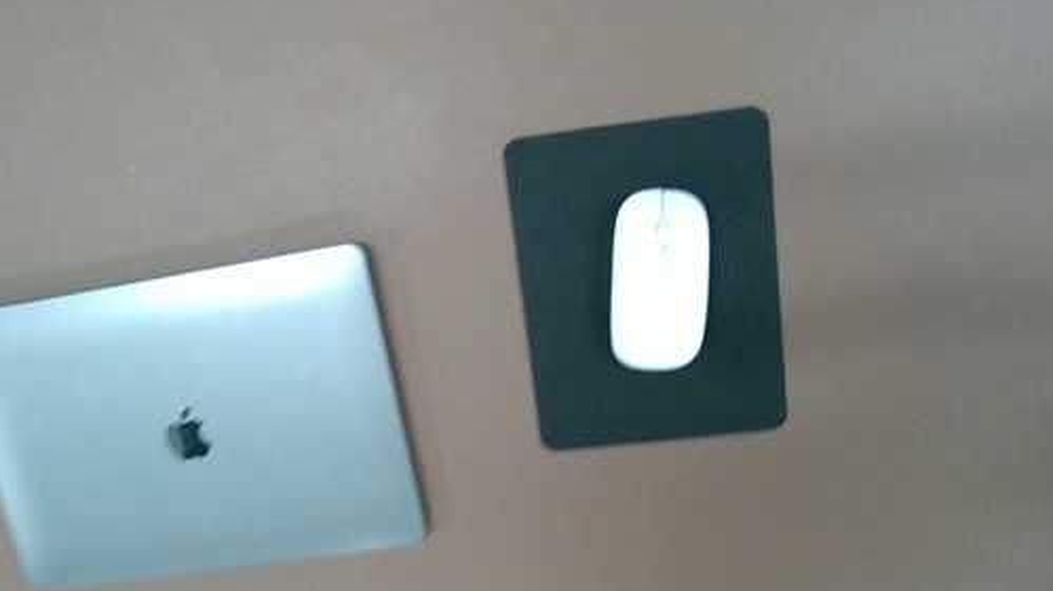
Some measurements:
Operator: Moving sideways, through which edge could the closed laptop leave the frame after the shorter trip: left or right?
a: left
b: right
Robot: a
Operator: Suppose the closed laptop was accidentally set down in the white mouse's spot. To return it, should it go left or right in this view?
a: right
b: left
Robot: b
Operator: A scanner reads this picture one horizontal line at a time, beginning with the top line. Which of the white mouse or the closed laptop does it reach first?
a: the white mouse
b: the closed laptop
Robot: a
